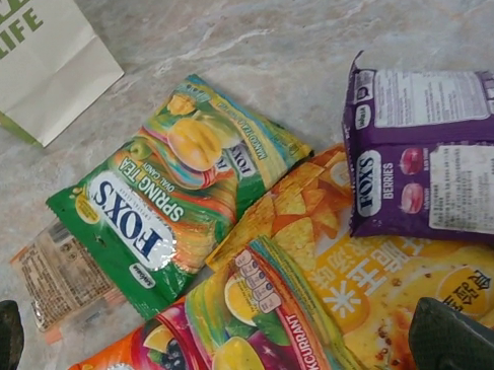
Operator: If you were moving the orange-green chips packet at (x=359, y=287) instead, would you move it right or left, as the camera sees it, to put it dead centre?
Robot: left
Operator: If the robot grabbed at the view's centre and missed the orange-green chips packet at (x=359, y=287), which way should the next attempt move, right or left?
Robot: right
